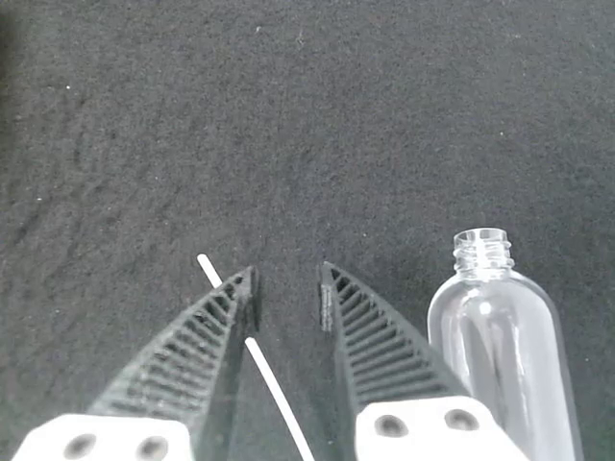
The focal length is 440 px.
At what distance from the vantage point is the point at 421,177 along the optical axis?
189 millimetres

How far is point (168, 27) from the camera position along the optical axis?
0.21 m

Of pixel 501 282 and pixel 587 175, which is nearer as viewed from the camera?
pixel 501 282

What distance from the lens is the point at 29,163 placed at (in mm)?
186

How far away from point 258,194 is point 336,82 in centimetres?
6.6

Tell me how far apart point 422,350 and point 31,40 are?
0.729ft

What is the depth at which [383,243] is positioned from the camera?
7.06 inches

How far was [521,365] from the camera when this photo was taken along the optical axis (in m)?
0.12

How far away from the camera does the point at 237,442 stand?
0.514ft

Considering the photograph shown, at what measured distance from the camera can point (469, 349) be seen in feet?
0.43

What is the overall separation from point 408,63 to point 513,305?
127 millimetres

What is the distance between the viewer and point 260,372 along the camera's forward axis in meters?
0.16

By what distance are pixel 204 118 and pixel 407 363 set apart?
0.488ft

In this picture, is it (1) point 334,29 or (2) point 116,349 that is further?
(1) point 334,29

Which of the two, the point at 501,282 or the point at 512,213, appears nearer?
the point at 501,282

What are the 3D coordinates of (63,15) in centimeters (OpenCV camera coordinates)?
(-11.4, -10.2, 20.9)

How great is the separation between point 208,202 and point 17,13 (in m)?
0.14

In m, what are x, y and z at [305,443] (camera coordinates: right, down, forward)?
(0.001, 0.077, 0.157)

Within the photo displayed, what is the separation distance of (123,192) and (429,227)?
129mm

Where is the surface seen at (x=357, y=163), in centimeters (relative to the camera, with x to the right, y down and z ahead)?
(2.5, -2.8, 19.0)

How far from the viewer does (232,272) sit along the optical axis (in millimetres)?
174
